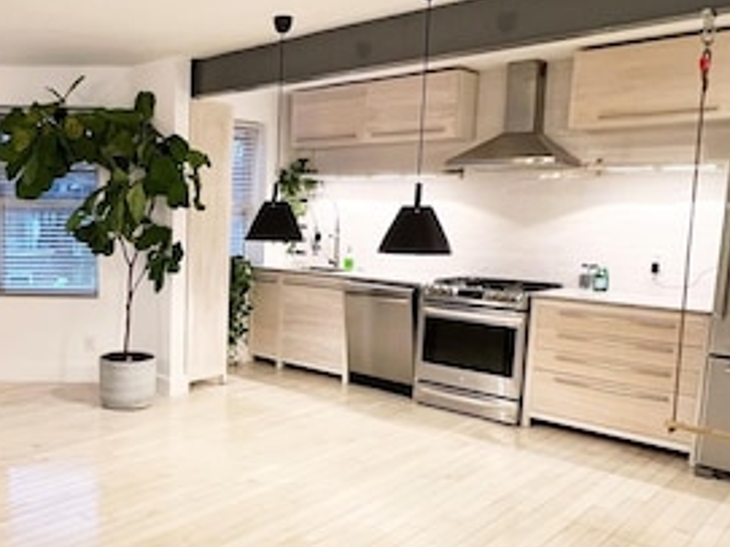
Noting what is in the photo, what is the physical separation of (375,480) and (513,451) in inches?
43.0

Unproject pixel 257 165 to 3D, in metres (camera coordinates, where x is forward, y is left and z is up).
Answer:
(6.83, 1.00, 0.96)

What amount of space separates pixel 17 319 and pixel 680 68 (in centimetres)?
455

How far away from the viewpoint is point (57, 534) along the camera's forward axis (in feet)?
9.48

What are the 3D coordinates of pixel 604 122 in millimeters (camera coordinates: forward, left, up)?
(5096, -1342, 875)

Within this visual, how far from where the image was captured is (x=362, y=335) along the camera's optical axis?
19.6 ft

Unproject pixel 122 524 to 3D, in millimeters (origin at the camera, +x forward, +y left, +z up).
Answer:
(3067, 1049, -1093)

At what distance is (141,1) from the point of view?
12.1ft

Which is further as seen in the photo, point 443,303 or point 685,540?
point 443,303

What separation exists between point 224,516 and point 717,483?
8.82ft

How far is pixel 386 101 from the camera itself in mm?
6095

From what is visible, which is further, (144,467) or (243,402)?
(243,402)

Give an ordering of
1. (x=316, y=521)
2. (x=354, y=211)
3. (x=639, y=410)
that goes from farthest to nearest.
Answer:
(x=354, y=211)
(x=639, y=410)
(x=316, y=521)

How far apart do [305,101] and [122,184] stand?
229 cm

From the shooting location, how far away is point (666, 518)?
12.7 feet

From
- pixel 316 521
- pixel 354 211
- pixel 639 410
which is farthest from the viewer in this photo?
pixel 354 211

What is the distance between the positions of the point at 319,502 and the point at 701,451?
221cm

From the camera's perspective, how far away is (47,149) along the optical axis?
4660 millimetres

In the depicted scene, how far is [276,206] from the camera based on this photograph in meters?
4.78

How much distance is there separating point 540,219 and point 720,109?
135cm

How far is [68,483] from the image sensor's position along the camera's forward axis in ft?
11.3

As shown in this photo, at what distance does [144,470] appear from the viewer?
375 centimetres
